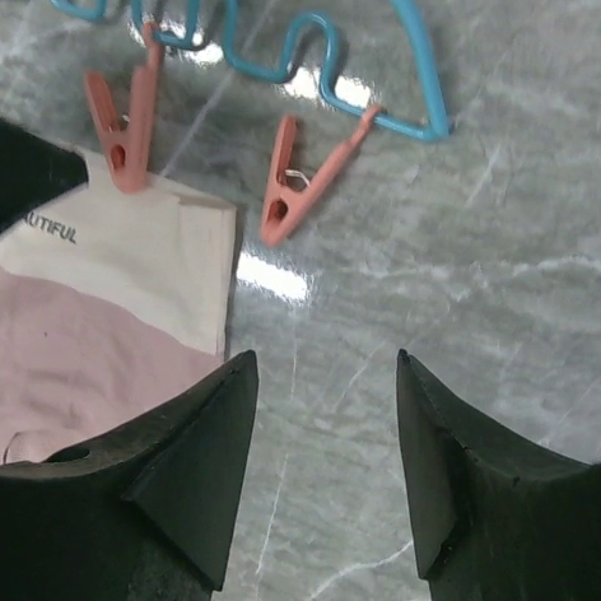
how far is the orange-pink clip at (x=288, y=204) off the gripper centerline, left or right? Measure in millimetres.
left: 20 millimeters
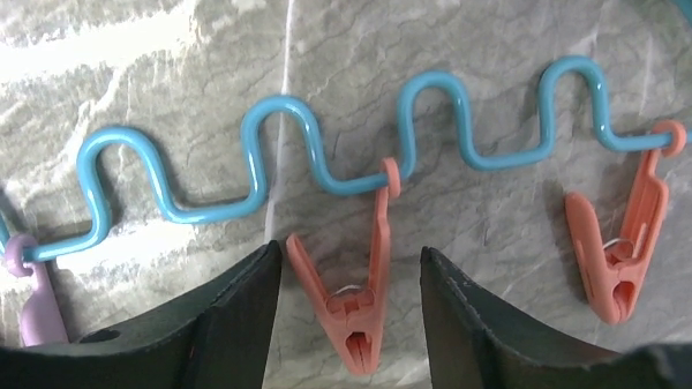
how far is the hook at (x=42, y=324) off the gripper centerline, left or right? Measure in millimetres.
left: 99 millimeters
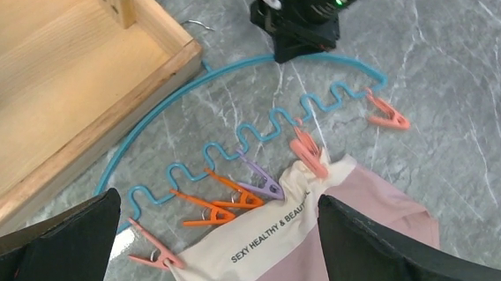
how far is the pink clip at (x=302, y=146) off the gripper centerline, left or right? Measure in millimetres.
right: 89 millimeters
